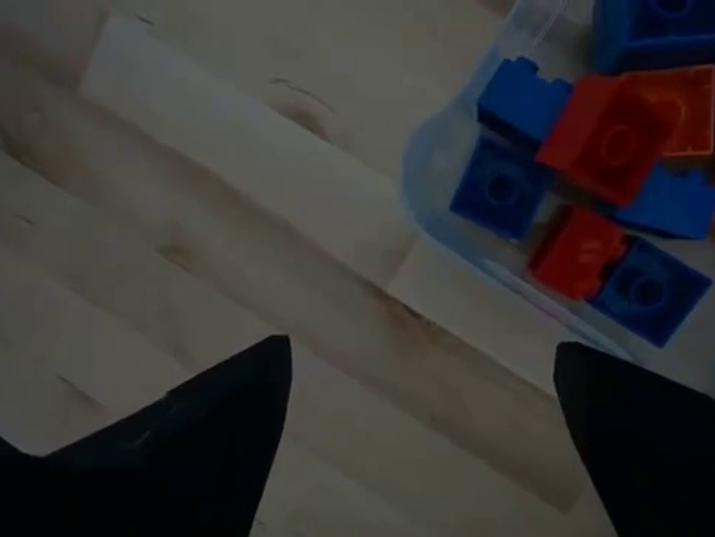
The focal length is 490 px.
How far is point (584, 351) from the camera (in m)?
0.096
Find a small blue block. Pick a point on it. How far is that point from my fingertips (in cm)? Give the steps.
Where the fingertips would meet: pixel (429, 354), depth ≈ 10.9 cm
Small blue block: pixel (505, 181), depth ≈ 19.1 cm
Forward = object depth − fingertip depth = 19.1 − 10.9 = 8.2 cm
Right of the fingertips ≈ 3.8 cm
Down from the fingertips ≈ -5.4 cm
Straight-line distance = √(forward² + right² + down²) = √(8.2² + 3.8² + (-5.4)²) = 10.5 cm
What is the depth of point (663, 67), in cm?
17.3
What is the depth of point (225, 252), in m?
0.241
